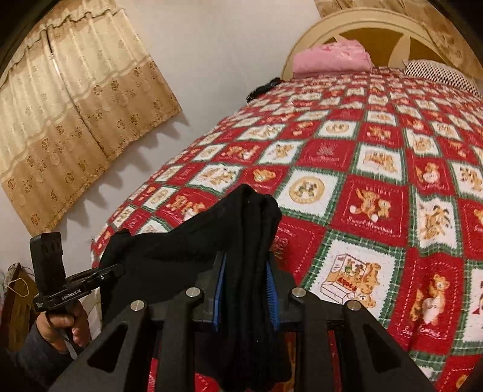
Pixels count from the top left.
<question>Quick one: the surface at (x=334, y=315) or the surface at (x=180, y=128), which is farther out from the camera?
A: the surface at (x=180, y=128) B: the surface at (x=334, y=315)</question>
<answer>A</answer>
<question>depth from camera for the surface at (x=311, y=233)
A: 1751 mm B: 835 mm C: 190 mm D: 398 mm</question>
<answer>C</answer>
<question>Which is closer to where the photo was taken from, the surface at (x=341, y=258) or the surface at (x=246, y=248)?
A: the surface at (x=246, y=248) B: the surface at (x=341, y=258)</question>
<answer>A</answer>
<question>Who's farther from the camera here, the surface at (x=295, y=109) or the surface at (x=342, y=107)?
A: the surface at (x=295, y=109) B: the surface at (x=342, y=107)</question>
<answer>A</answer>
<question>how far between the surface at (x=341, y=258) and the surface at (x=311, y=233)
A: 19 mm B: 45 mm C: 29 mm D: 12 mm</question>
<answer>B</answer>
